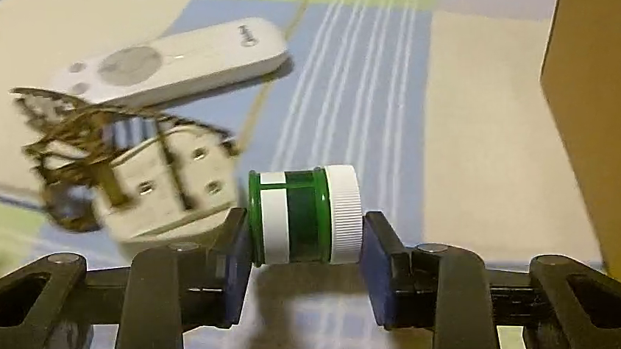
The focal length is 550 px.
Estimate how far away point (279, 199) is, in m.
0.145
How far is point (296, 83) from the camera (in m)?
0.264
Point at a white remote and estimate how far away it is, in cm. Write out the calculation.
Location: (190, 62)
Edges: (71, 94), (283, 39)
Size in the image = √((283 − 71)² + (94 − 39)²) = 219 px
True size ≈ 10.5 cm
Depth = focal length × true size / size in the image = 550 × 10.5 / 219 = 26.4 cm
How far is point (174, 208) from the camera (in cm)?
17.8
